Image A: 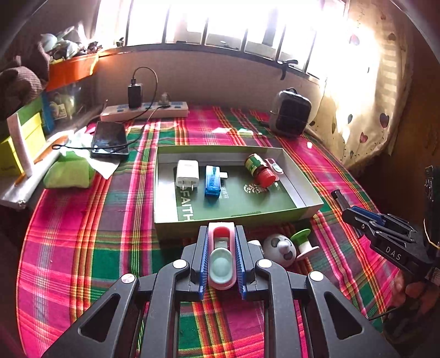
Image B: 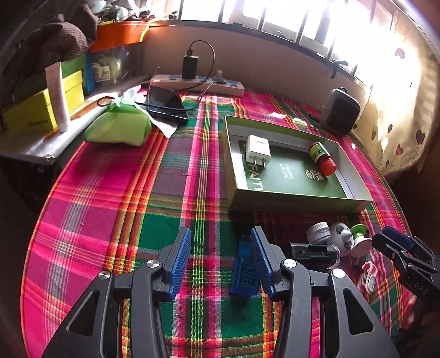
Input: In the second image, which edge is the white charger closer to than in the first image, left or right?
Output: right
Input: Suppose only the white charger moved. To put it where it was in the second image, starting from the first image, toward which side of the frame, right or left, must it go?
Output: right
